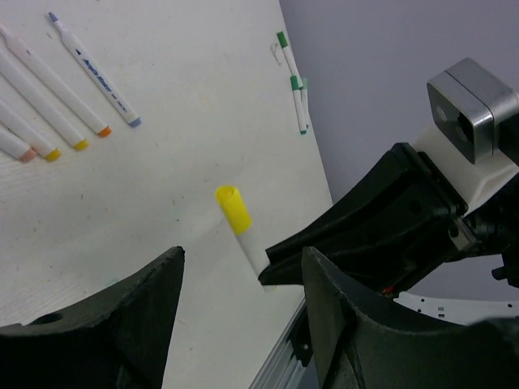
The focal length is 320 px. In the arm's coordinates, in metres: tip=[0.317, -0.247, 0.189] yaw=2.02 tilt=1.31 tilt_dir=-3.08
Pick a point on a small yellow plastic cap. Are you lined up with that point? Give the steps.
Small yellow plastic cap: at (228, 194)
Spot straight below the gripper: (65, 262)
Gap right in the image ≈ 0.002 m
Gap up in the image ≈ 0.029 m
Image right, in the arm's axes = (cos(yaw), sin(yaw)) = (cos(2.02), sin(2.02)) = (-0.434, 0.901)
Image up, in the arm's axes = (-sin(yaw), cos(yaw)) = (-0.901, -0.434)
Move = gap right · image right + gap up · image up = 0.002 · (-0.434, 0.901) + 0.029 · (-0.901, -0.434) = (-0.027, -0.011) m
Target = tip + move = (0.317, -0.247) + (-0.027, -0.011) = (0.290, -0.258) m
Length of the move = √((-0.027)² + (-0.011)²) = 0.029 m
Lined up (within 0.02 m)? 0.029 ≥ 0.02, so no
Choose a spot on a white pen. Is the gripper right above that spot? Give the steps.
White pen: at (85, 60)
Spot straight below the gripper: (65, 262)
Gap right in the image ≈ -0.014 m, after correcting for the viewing angle (in raw pixels, the point is right of the landing spot)
Gap up in the image ≈ 0.176 m
Image right, in the arm's axes = (cos(yaw), sin(yaw)) = (cos(2.02), sin(2.02)) = (-0.434, 0.901)
Image up, in the arm's axes = (-sin(yaw), cos(yaw)) = (-0.901, -0.434)
Move = gap right · image right + gap up · image up = -0.014 · (-0.434, 0.901) + 0.176 · (-0.901, -0.434) = (-0.152, -0.089) m
Target = tip + move = (0.317, -0.247) + (-0.152, -0.089) = (0.165, -0.336) m
Length of the move = √((-0.152)² + (-0.089)²) = 0.176 m
Lined up (within 0.02 m)? 0.176 ≥ 0.02, so no
